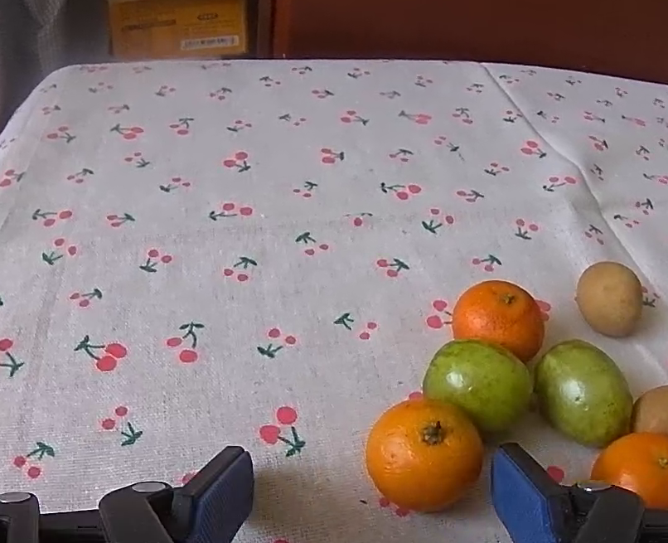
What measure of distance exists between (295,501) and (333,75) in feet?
0.906

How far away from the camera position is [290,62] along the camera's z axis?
0.378m

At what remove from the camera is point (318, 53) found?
1.395 ft

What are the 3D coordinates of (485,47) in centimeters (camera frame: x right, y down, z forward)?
(10.9, -16.6, 42.6)

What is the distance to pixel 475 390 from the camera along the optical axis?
0.168m

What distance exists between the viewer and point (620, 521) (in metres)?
0.082

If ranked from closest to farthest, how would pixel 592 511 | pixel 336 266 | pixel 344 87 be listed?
pixel 592 511, pixel 336 266, pixel 344 87

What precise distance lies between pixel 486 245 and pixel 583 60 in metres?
0.270

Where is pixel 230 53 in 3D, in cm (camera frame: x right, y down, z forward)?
(-10.0, -20.7, 55.9)

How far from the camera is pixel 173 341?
0.202 m

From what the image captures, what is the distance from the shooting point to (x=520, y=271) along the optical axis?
0.247 m

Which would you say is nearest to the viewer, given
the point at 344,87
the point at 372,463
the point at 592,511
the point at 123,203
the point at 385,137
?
the point at 592,511

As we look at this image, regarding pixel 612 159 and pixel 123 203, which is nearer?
pixel 123 203

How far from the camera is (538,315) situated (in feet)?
0.647

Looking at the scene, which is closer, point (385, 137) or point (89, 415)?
point (89, 415)

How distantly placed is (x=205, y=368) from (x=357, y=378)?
0.162 feet

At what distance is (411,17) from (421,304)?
0.267m

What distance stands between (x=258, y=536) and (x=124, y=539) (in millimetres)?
79

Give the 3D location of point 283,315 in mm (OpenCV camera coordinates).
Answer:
(-18, 15, 216)

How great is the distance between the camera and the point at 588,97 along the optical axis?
39.1 cm

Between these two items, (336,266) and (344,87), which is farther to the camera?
(344,87)

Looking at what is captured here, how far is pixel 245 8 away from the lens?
532mm

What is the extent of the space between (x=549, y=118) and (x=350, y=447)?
266mm
